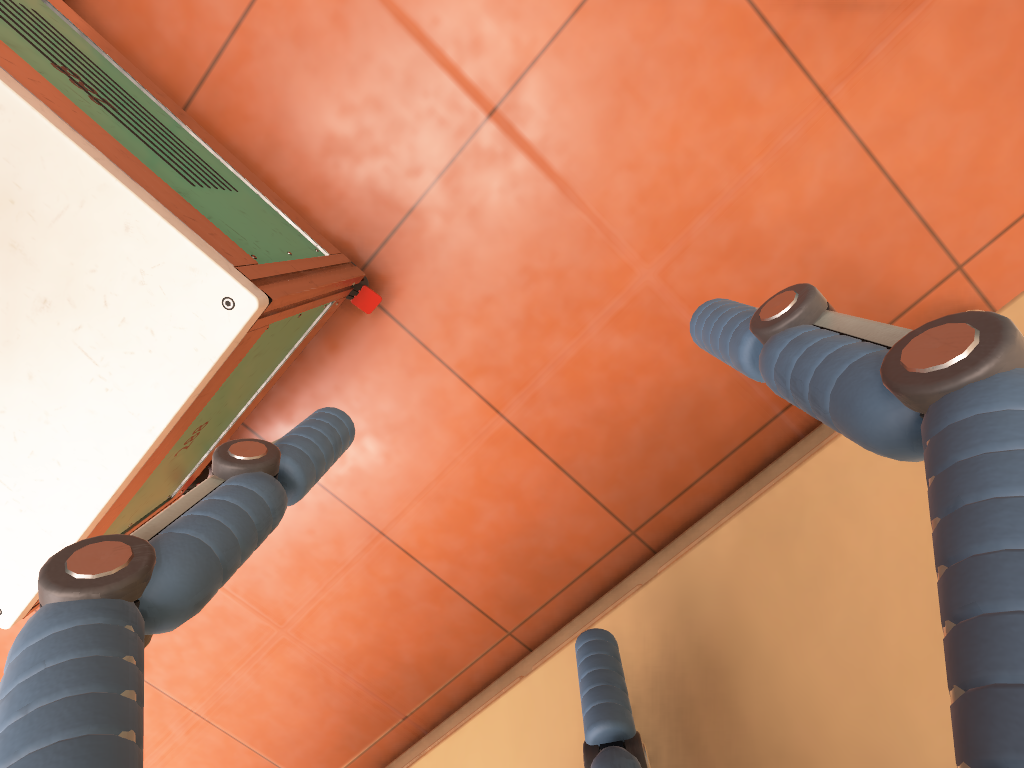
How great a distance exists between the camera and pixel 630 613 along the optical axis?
21.4cm

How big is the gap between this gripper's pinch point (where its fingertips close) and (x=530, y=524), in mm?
686

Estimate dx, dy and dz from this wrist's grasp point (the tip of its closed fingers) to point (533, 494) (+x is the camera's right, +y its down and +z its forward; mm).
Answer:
(24, 150, 637)

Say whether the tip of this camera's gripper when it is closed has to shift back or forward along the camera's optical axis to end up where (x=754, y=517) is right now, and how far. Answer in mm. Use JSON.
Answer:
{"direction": "forward", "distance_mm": 35}

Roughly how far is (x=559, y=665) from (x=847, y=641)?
127mm

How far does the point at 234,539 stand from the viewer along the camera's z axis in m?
0.098

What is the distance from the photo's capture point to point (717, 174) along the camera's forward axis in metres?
0.645

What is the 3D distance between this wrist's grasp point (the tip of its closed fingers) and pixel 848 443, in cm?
12.2

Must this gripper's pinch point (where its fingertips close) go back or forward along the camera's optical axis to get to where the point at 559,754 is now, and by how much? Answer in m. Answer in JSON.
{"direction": "forward", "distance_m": 0.026}

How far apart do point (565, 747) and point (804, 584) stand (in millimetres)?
111

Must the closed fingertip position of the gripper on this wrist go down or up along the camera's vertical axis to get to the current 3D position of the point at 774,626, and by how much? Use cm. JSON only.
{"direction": "down", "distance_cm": 4.8}

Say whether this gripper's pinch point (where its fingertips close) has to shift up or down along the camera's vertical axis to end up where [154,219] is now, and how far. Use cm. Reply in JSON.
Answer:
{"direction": "up", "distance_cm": 15.9}

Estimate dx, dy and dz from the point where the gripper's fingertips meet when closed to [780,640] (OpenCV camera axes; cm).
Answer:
(7.4, 5.0, -0.9)

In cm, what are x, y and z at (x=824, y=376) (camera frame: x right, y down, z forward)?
(5.2, -0.1, 8.0)

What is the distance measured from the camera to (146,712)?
98.5cm

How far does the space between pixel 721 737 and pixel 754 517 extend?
8.1 cm

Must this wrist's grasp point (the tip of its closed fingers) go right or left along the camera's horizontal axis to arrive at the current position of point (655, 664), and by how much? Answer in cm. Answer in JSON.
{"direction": "right", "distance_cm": 4.3}

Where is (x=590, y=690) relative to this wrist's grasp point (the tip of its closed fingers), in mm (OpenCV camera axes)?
(14, 68, -5)

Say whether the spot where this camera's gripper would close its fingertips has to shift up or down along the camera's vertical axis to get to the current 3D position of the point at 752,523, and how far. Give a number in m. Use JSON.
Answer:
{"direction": "down", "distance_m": 0.025}

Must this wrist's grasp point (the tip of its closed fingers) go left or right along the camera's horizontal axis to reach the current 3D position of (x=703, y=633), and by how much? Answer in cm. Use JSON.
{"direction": "right", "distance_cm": 5.9}
